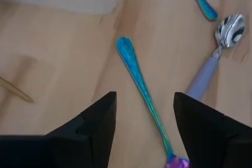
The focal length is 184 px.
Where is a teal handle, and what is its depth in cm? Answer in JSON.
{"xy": [140, 82], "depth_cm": 20.2}
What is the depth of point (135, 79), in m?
0.203
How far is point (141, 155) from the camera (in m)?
0.178
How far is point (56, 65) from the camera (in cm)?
19.2
